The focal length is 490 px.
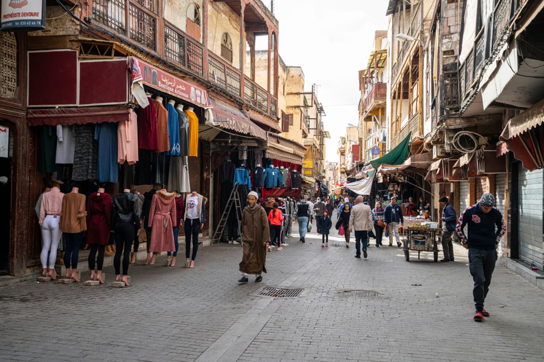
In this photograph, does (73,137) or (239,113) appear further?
(239,113)

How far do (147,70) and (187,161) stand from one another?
2.97m

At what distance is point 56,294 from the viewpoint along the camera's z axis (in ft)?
26.2

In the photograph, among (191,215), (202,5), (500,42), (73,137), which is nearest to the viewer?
(500,42)

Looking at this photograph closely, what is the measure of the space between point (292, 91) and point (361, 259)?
111ft

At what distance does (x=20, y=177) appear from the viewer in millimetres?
9031

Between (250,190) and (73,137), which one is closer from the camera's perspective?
(73,137)

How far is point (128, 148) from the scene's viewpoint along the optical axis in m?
9.09

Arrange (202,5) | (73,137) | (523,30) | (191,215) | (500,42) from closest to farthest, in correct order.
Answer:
(523,30), (500,42), (73,137), (191,215), (202,5)

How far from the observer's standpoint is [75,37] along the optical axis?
9125 millimetres

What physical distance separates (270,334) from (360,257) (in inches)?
342

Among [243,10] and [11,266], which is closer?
[11,266]

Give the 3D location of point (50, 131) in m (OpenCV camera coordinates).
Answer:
(-4.28, -0.96, 9.41)

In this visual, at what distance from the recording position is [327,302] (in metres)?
7.85

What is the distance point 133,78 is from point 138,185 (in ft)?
14.7

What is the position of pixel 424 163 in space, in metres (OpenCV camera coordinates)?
(6.14, -0.72, 19.64)

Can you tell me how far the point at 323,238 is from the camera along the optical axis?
17703 millimetres

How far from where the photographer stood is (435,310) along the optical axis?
24.0ft

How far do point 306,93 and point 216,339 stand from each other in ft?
130

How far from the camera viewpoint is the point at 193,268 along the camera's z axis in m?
11.4

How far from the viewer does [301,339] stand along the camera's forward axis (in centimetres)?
573

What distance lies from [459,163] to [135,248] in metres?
9.62

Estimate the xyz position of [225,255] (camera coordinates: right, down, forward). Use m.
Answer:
(-1.32, 2.15, 13.99)
